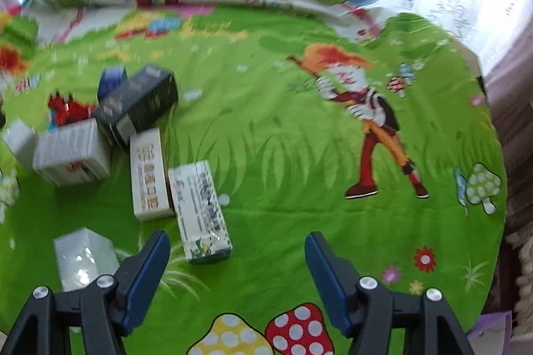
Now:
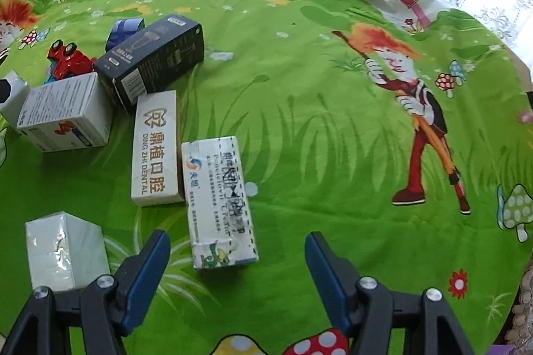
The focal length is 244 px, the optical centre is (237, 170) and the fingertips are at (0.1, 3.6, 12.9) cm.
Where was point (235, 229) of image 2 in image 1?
[212, 227]
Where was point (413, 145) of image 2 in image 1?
[363, 146]
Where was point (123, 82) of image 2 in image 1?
[118, 126]
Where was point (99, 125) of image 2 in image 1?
[102, 162]
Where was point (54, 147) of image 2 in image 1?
[65, 182]
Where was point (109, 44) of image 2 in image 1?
[100, 94]
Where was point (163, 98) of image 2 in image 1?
[149, 135]
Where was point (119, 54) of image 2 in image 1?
[111, 103]
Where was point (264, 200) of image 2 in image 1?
[236, 207]
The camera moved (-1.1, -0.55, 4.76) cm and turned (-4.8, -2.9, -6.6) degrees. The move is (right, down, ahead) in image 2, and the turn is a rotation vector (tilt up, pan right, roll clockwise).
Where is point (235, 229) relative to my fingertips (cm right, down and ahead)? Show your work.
Match in image 1: (212, 227)
Lens distortion: small
Without the rotation = (212, 227) rotated by (4.8, 2.9, 6.6) degrees = (220, 203)
Shift in y = 203 − 229 = -26 px
Pixels from centre = 203 − 170 = 33 px
Depth = (focal length × move down − pixels from centre × move ahead) ÷ shift = (244 × (-0.55) − 33 × 4.76) ÷ (-26) = (-134.2 − 157.08) ÷ (-26) = -291.28 ÷ (-26) = 11.2 cm
Right of the camera = (x − centre x) × depth ÷ focal length = (235 − 237) × 11.2 ÷ 244 = -0.1 cm
Down from the camera = (y − centre y) × depth ÷ focal length = (229 − 170) × 11.2 ÷ 244 = 2.7 cm
From the fingertips = (right, down, depth) − fingertips = (-0.1, 2.7, 11.2) − (0.1, 3.6, 12.9) = (-0.2, -0.9, -1.7) cm
Is that point where the fingertips would close? maybe
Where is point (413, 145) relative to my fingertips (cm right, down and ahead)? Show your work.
Match in image 1: (363, 146)
Lens distortion: too large to triangulate
Estimated depth ≈ 18.2 cm
Right of the camera ≈ 16.2 cm
Down from the camera ≈ -2.3 cm
From the fingertips = (right, down, depth) − fingertips = (16.2, -2.3, 18.2) − (0.1, 3.6, 12.9) = (16.1, -5.9, 5.3) cm
Is that point where the fingertips would close? no
